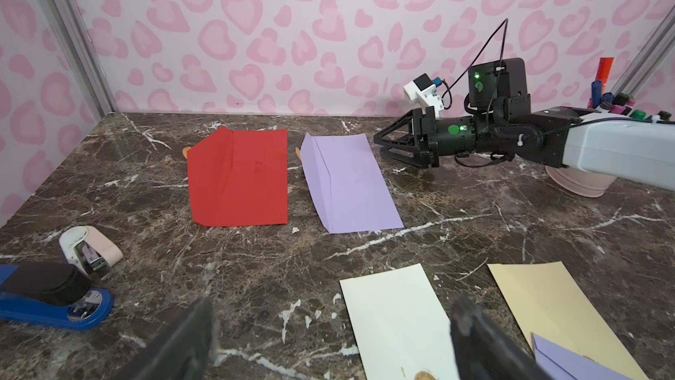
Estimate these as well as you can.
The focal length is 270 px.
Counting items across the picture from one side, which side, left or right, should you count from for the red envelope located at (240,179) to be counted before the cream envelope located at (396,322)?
Left.
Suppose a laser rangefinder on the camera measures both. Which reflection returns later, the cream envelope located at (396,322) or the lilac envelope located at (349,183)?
The lilac envelope.
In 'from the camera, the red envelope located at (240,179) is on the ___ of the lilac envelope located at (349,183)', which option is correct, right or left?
Left.
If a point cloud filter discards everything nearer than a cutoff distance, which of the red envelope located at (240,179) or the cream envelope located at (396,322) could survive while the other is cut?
The red envelope.
